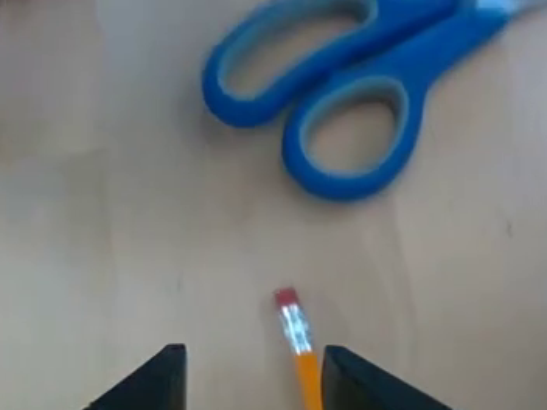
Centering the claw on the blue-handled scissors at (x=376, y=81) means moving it forty-four millimetres right and sixty-one millimetres up.
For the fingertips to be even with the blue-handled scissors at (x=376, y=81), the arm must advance seventy-nine millimetres.
